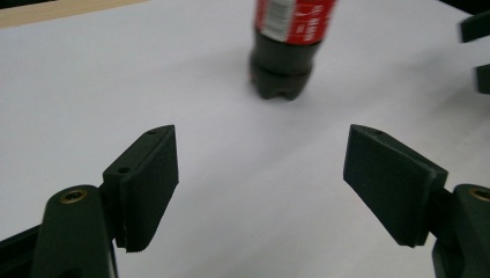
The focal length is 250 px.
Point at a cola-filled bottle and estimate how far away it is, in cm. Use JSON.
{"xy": [291, 20], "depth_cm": 19.3}
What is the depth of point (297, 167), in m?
0.200
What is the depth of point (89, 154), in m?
0.191
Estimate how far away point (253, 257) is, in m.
0.157
